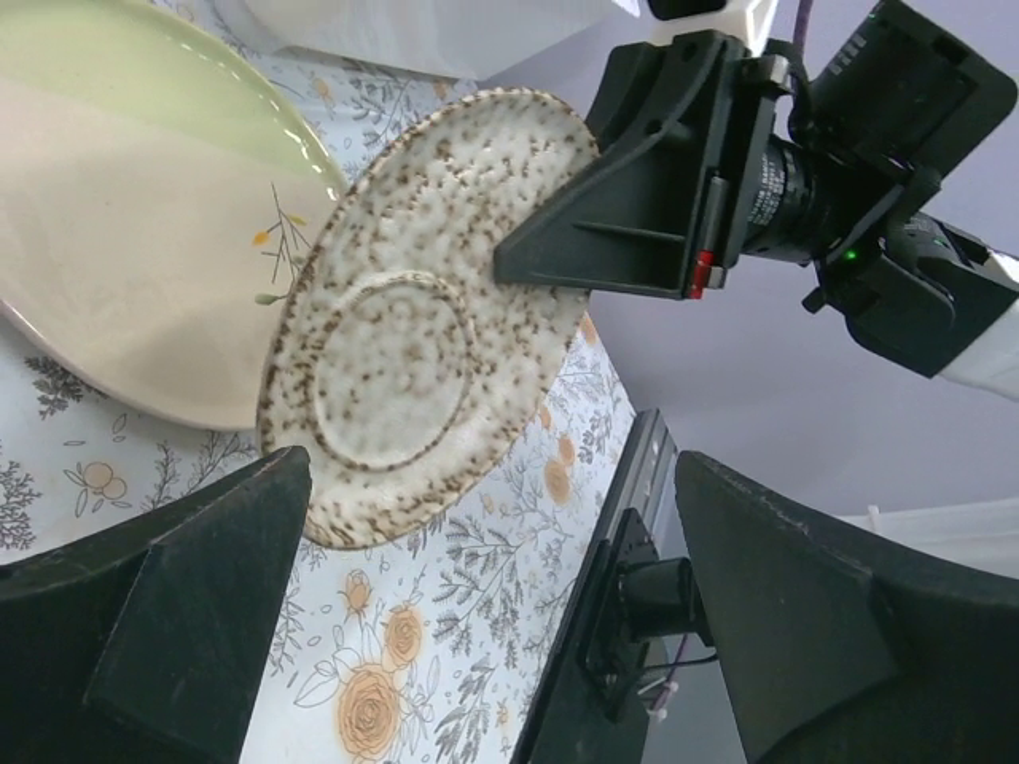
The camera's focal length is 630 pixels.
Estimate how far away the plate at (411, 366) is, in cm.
19.8
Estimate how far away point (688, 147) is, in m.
0.241
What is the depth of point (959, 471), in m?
0.663
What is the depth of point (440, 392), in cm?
21.8
